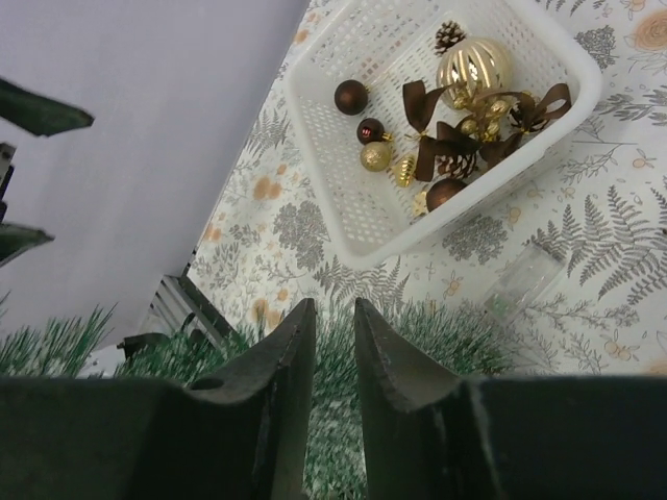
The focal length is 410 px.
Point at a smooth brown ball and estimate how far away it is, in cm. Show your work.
Pixel: (350, 98)
Opposite edges: (335, 97), (368, 97)
Size in pixels = 368 - 335 = 33 px
Real size ≈ 4.6 cm
Depth = focal length × real size / size in pixels = 410 × 4.6 / 33 = 57.2 cm
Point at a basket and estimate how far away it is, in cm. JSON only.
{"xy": [376, 42], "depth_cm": 55.3}
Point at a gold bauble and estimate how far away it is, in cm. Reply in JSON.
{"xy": [477, 63], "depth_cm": 39.3}
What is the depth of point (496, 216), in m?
0.42
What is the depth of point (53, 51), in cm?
63.0
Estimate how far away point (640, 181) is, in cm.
34.5
